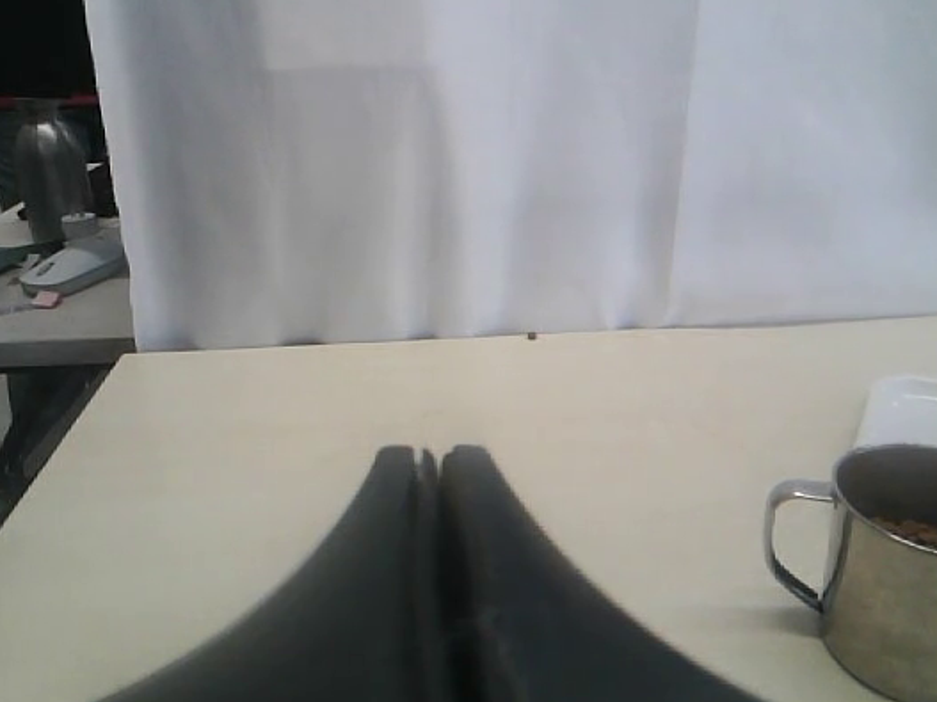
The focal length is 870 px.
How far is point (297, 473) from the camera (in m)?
0.518
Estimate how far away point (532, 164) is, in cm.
62.7
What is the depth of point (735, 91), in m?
0.611
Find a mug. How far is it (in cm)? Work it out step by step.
Position in the image: (916, 617)
Edges: (890, 445), (890, 697)
Apparent size = 697 - 445 = 252 px
Physical size: about 10.0 cm
Distance = focal length * physical size / apparent size = 870 * 10.0 / 252 = 34.5 cm
